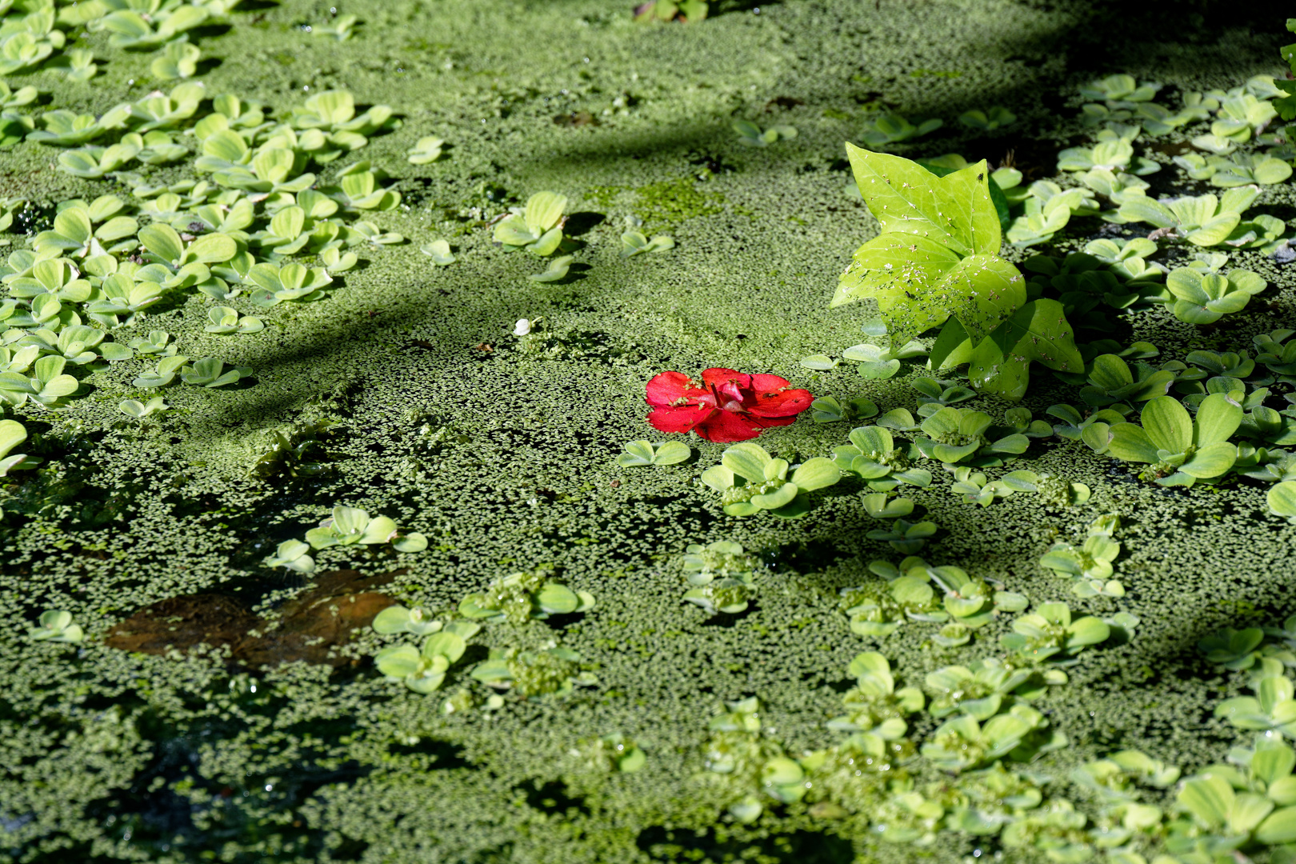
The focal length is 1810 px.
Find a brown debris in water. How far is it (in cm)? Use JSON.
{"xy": [254, 632], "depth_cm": 83.9}
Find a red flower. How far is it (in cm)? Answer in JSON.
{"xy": [723, 403], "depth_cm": 94.5}
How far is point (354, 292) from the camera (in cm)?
105.3
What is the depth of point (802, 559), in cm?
86.7
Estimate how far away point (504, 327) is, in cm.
101.9
